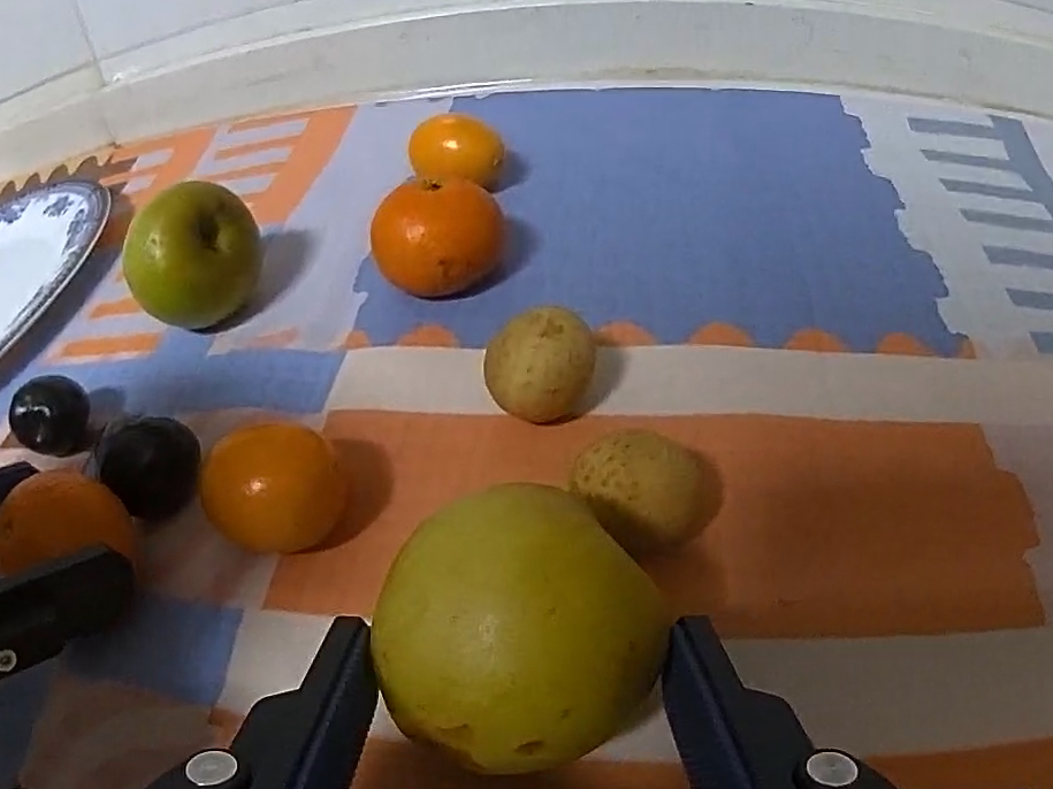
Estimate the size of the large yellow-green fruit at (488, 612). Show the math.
Actual size: about 4.5 cm
Edges: (417, 529), (601, 742)
Apparent size = sqrt((601 - 417)^2 + (742 - 529)^2) = 281 px
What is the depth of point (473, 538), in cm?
10.7
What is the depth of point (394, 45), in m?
0.327
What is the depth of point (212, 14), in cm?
32.6
